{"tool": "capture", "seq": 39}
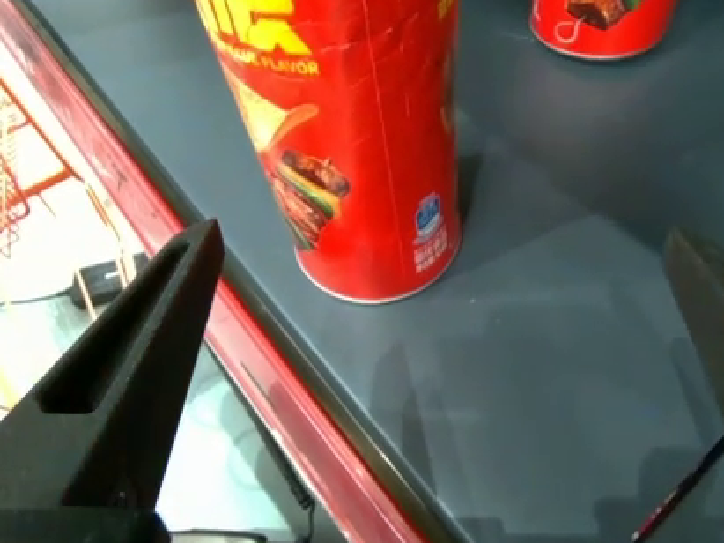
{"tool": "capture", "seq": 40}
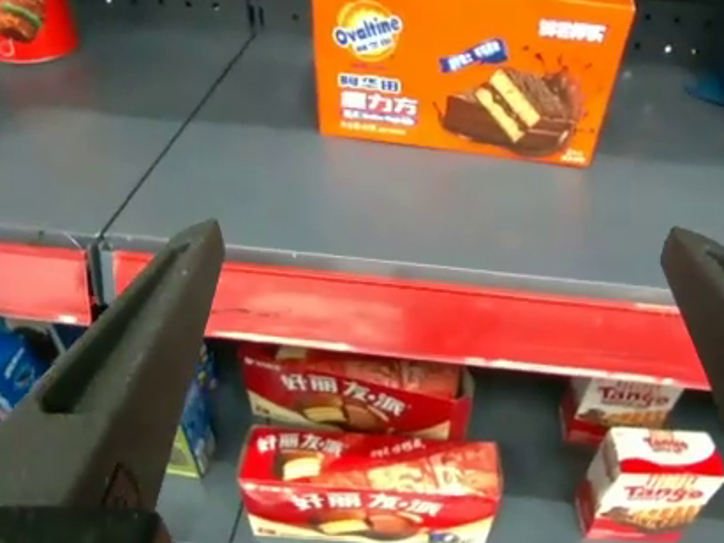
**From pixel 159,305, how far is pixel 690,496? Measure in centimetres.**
56.9 cm

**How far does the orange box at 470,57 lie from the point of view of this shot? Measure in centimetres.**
31.7 cm

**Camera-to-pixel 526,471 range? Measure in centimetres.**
62.3 cm

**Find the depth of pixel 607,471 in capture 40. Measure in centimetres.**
52.5 cm

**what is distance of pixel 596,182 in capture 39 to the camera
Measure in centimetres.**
25.1 cm

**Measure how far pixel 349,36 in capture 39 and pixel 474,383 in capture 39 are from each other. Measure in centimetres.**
12.8 cm

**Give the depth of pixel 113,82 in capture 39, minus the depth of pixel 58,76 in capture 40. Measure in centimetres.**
-10.7 cm

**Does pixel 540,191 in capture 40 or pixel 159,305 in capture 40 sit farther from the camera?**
pixel 540,191 in capture 40

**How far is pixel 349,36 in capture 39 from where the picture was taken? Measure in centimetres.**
13.3 cm

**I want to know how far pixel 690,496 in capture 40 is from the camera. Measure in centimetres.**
51.0 cm

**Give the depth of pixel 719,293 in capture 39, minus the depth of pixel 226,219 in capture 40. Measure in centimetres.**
-22.0 cm

